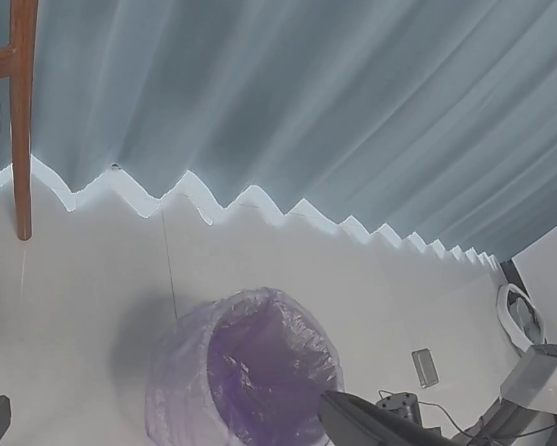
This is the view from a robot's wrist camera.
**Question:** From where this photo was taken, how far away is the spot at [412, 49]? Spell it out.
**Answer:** Sixty-six centimetres.

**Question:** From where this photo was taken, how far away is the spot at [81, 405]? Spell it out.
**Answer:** Forty-two centimetres.

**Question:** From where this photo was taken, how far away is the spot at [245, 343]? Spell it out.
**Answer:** Fifty centimetres.

